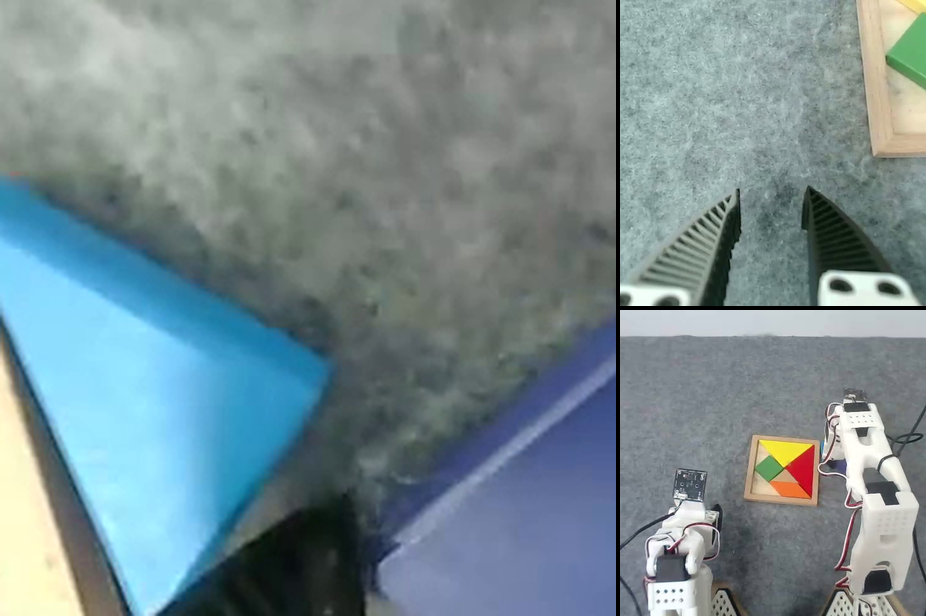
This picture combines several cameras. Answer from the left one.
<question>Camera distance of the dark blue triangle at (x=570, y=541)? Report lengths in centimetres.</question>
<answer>10.9 cm</answer>
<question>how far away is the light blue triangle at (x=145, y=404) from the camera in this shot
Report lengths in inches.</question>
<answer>4.1 in</answer>
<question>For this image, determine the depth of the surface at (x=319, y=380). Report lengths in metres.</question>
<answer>0.102 m</answer>
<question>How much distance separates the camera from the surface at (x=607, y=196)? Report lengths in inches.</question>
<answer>3.7 in</answer>
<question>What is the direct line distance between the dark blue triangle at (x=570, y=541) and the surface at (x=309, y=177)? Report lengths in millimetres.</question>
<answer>45 mm</answer>
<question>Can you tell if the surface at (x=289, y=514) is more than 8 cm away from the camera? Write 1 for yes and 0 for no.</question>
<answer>1</answer>
